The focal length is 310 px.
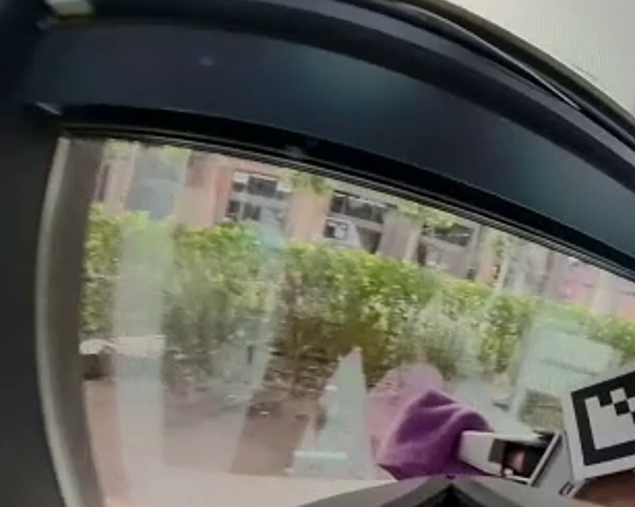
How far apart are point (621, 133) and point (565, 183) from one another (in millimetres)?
72

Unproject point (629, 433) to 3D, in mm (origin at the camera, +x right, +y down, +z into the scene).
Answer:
(153, 89, 86)

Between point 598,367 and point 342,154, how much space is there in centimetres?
45.0

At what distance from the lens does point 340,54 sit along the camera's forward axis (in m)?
0.199

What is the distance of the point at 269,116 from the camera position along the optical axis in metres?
0.204

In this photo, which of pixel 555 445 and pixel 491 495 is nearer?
pixel 491 495

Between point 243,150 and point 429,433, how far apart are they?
0.290 meters

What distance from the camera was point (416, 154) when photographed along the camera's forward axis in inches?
7.94

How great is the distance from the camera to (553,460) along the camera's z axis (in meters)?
0.121

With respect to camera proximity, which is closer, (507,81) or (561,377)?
(507,81)

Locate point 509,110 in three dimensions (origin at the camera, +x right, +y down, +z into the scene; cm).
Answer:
(12.7, -11.1, 19.5)

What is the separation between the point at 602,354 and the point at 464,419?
291 millimetres

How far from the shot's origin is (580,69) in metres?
0.423

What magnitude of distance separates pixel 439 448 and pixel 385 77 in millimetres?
292

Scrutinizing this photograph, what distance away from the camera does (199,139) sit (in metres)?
0.271

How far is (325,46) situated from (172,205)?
0.652ft

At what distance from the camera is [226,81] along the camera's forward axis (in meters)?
0.203

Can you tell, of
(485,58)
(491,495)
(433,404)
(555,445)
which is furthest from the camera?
(433,404)

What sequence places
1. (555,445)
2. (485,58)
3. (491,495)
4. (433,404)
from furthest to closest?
(433,404), (485,58), (555,445), (491,495)

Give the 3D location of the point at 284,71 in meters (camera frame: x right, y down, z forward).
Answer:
(-0.026, -0.113, 0.202)

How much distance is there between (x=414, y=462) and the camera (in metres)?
0.230

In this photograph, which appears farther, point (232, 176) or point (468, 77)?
point (232, 176)

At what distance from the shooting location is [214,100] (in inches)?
8.05
